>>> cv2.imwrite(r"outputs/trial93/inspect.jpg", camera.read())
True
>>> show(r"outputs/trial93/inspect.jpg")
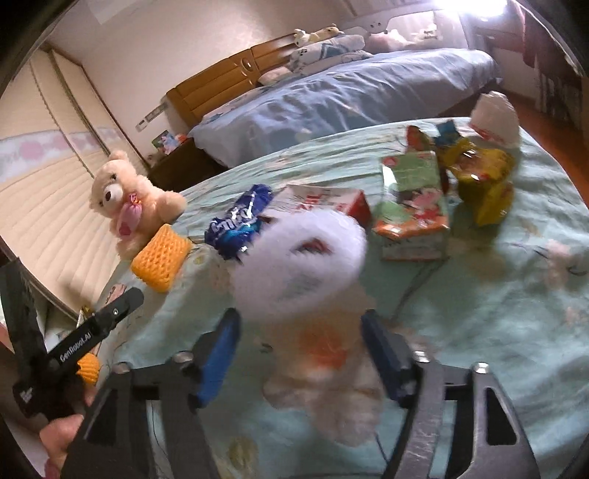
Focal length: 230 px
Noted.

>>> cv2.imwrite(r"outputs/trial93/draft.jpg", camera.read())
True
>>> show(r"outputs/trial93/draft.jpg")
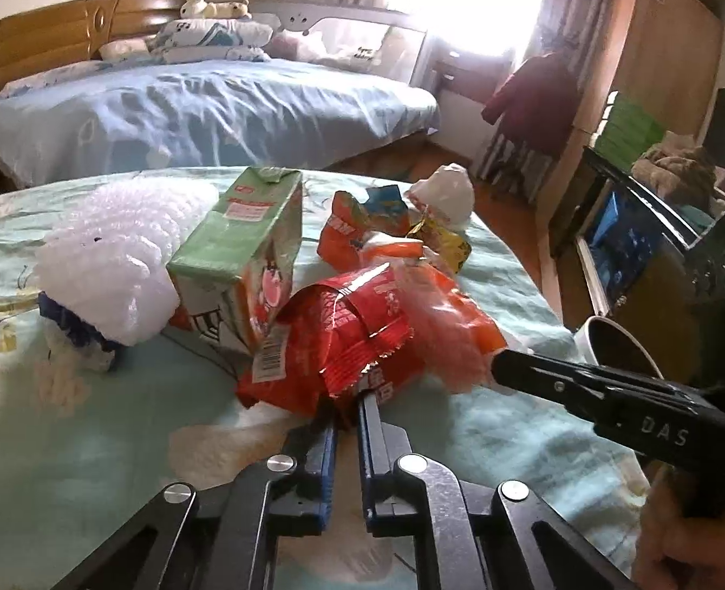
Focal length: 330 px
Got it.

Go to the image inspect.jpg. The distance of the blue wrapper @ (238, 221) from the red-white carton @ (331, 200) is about 81 mm.
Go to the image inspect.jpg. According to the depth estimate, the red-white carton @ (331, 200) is 169 mm from the camera.
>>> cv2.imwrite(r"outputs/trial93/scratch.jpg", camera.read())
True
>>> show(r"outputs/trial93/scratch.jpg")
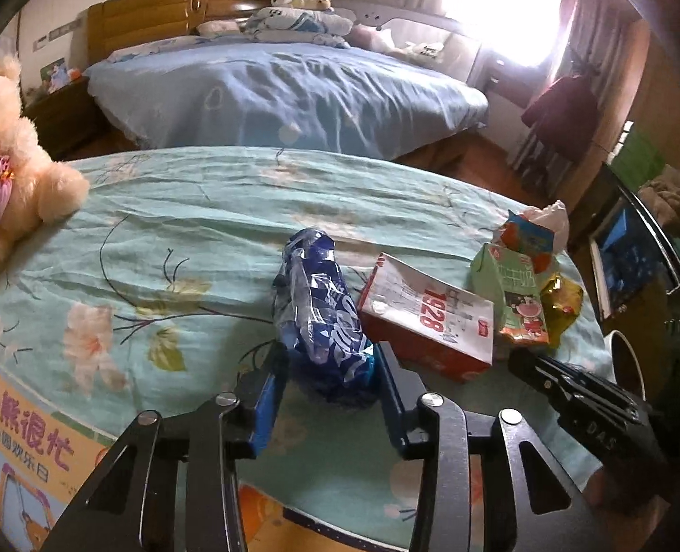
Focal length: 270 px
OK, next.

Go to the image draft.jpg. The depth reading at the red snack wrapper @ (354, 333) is 118 mm.
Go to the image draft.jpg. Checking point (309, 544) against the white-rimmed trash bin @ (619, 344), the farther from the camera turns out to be the white-rimmed trash bin @ (619, 344).
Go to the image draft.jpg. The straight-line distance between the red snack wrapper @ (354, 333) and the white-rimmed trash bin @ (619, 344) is 473 mm.
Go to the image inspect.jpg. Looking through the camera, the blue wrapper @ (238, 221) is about 191 mm away.
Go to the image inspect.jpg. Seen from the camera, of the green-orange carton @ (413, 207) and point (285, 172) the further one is point (285, 172).
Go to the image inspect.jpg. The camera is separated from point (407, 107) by 501 mm.
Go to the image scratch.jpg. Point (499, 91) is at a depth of 1714 mm.
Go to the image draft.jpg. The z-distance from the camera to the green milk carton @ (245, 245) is 120 mm.
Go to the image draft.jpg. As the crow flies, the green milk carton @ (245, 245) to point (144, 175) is 271 mm.
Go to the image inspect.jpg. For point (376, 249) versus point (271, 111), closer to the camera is point (376, 249).
